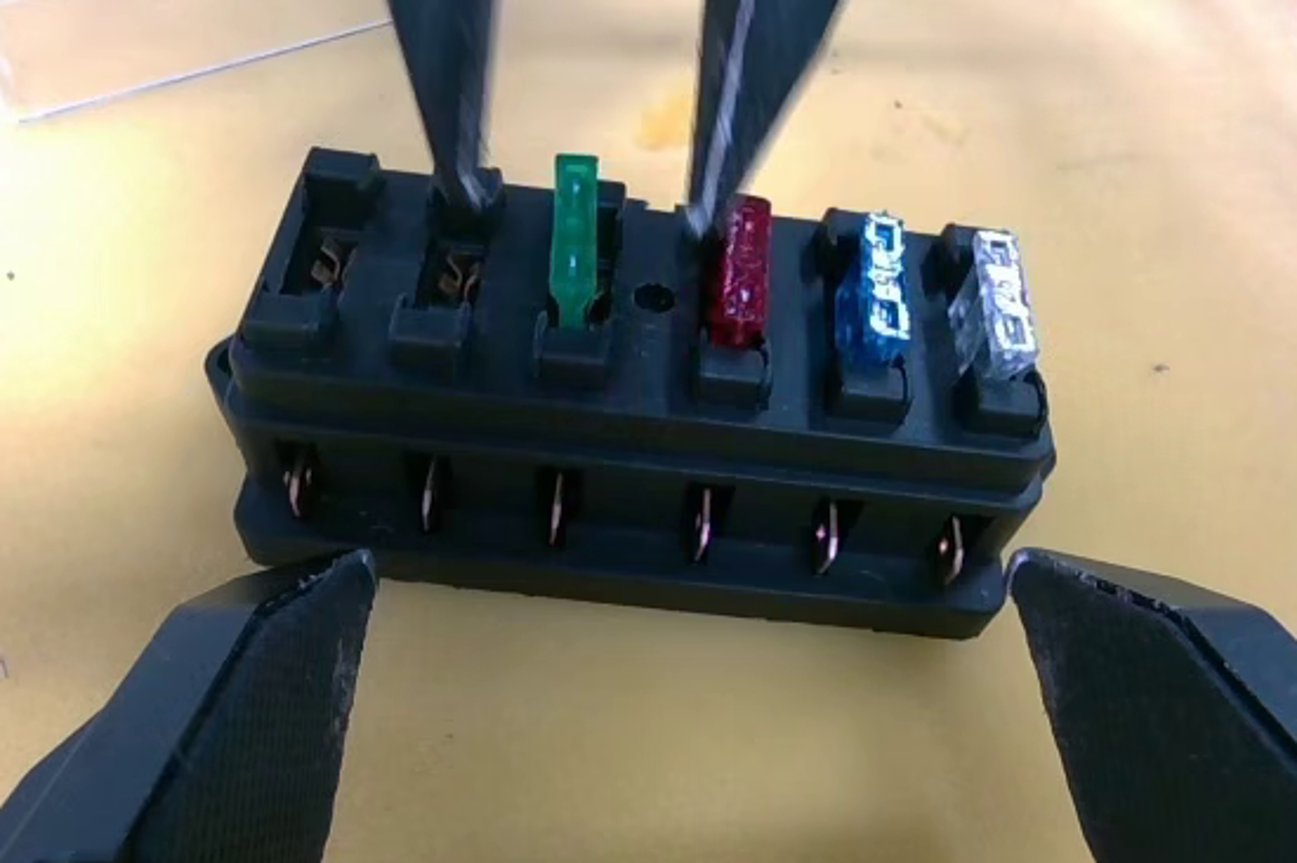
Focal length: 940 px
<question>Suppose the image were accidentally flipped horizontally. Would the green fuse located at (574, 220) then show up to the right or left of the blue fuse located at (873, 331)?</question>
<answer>right</answer>
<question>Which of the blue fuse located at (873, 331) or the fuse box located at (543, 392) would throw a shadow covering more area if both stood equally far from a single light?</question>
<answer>the fuse box</answer>
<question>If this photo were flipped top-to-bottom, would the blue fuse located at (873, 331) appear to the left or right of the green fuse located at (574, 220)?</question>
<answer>right</answer>
